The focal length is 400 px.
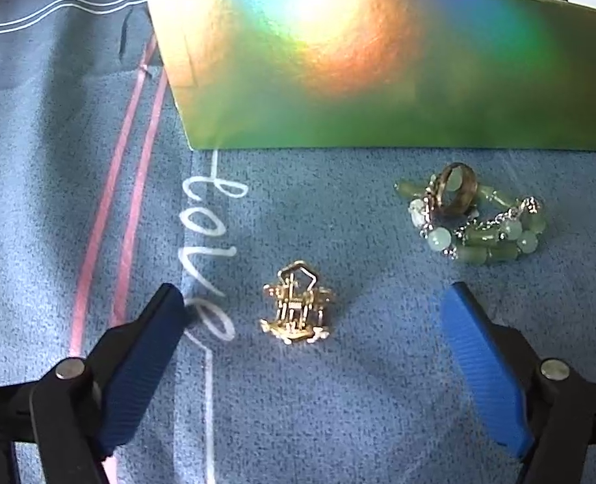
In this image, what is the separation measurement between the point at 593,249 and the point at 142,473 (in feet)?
0.582

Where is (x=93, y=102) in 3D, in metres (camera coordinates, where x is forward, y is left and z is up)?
(0.177, 0.106, 0.068)

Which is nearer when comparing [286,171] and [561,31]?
[561,31]

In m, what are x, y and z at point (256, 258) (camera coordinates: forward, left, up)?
(0.134, 0.014, -0.006)

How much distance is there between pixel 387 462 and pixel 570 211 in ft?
0.395

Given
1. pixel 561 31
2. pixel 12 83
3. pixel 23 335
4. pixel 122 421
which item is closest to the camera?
pixel 122 421

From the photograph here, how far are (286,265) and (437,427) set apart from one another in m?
0.071

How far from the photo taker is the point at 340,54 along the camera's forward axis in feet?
0.373

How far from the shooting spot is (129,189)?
14.9 cm

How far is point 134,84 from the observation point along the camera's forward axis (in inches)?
7.16

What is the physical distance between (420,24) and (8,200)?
18.1 centimetres

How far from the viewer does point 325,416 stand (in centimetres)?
10.8

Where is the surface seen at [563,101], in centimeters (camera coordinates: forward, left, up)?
(12.4, -10.5, 5.2)

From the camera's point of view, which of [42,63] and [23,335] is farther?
[42,63]

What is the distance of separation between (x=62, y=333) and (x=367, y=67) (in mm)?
136

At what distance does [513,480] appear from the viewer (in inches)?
3.63

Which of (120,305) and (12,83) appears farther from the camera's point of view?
(12,83)

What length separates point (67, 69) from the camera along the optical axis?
19.1 cm

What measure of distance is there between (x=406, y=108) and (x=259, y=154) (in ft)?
0.197

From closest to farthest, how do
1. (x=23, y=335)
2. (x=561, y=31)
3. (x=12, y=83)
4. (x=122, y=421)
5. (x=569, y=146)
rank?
1. (x=122, y=421)
2. (x=561, y=31)
3. (x=23, y=335)
4. (x=569, y=146)
5. (x=12, y=83)

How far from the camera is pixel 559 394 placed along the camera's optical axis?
6.4cm

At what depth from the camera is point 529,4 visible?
0.298 ft

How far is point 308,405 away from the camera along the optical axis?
0.110 metres
